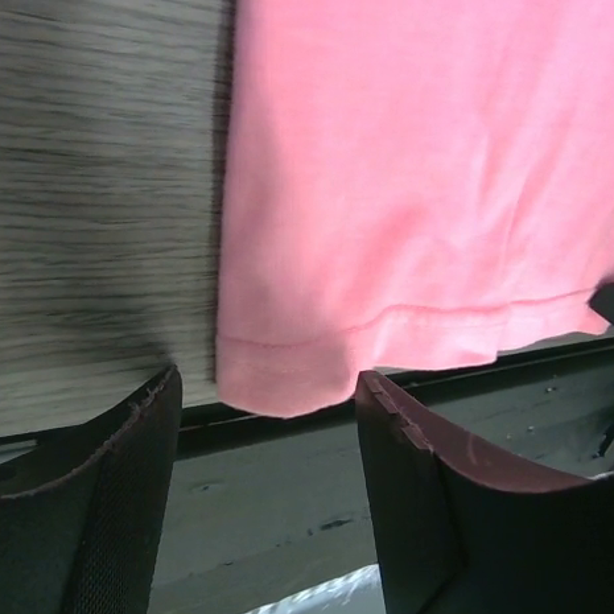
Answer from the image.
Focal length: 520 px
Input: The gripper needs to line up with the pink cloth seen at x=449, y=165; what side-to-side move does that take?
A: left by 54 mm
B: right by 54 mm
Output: B
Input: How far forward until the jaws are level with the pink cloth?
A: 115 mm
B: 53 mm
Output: B
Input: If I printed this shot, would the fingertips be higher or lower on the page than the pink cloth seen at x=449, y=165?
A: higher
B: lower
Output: B
